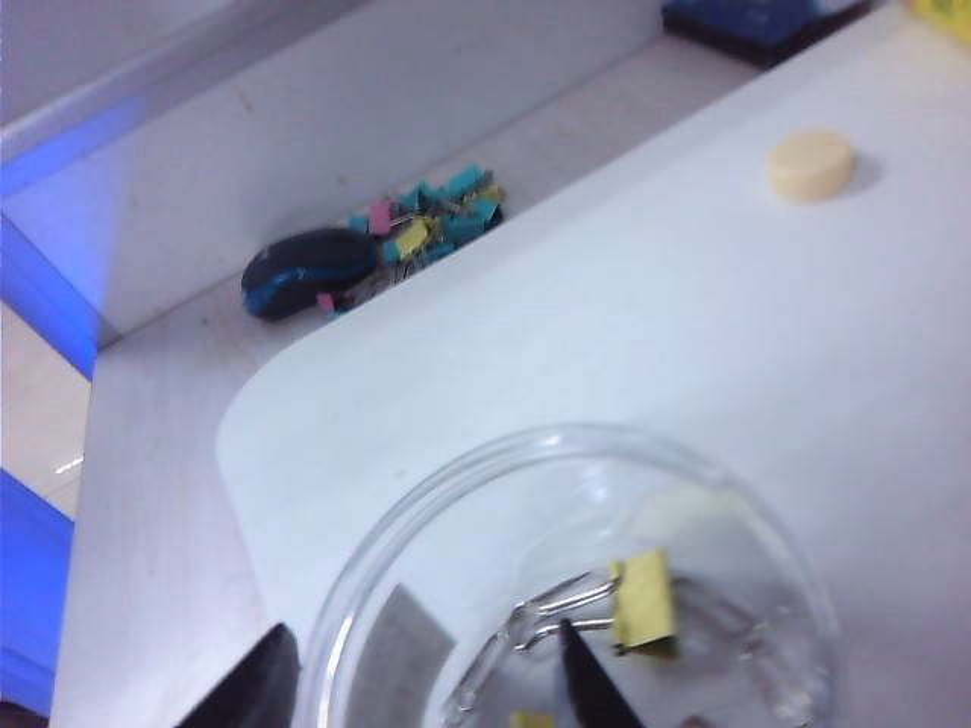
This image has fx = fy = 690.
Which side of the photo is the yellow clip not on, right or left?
Left.
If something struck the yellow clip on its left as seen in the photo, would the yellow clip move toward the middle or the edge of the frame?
The edge.
